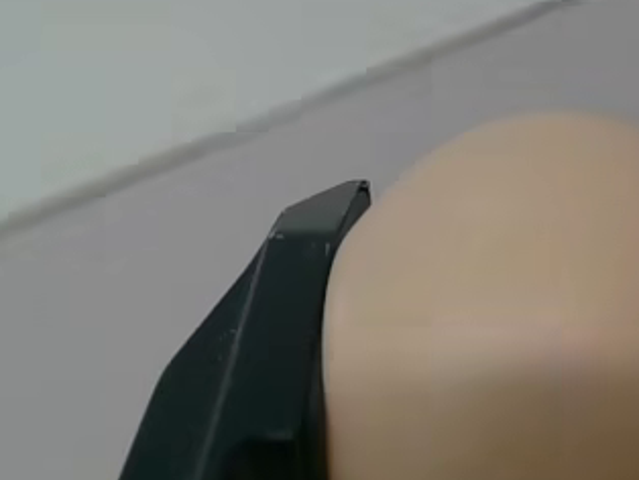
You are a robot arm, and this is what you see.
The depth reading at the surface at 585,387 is 60 millimetres.
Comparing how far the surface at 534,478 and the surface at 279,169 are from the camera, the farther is the surface at 279,169.
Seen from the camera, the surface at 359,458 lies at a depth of 66 millimetres.
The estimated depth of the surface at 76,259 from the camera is 187 millimetres.
